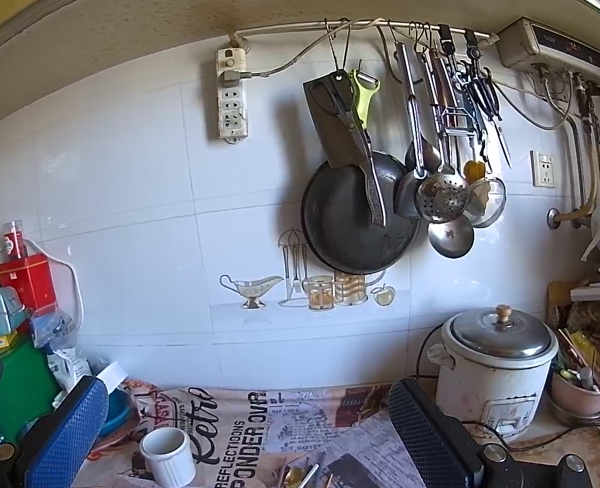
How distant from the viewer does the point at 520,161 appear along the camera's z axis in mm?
661

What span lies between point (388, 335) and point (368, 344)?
0.05m

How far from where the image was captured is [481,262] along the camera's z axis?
0.70m

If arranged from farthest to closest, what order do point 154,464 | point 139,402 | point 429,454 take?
1. point 139,402
2. point 154,464
3. point 429,454

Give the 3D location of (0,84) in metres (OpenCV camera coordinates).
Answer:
(-0.618, -0.387, 0.448)

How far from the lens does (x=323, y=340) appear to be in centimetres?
71.7

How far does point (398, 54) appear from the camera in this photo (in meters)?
0.55

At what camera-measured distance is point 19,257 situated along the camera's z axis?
61.8 cm

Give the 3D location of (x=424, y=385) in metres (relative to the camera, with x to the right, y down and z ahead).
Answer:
(0.306, 0.321, 0.707)

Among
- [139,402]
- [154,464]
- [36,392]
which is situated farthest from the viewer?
[139,402]

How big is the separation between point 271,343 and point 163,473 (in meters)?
0.36

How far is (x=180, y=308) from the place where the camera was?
704 mm

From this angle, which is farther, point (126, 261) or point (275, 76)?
point (126, 261)

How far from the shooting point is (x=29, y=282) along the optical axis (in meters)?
0.60

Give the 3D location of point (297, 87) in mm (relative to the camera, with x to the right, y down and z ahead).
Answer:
(6, -322, 637)

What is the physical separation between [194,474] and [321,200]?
21.99 inches

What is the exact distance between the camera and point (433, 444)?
0.08m

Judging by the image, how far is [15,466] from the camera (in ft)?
0.15

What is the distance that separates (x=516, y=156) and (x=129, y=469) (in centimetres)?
109.4

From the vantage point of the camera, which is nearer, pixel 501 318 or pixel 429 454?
pixel 429 454

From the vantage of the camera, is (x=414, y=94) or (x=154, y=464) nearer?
(x=154, y=464)

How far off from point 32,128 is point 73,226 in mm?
310

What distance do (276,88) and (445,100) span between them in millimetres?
333
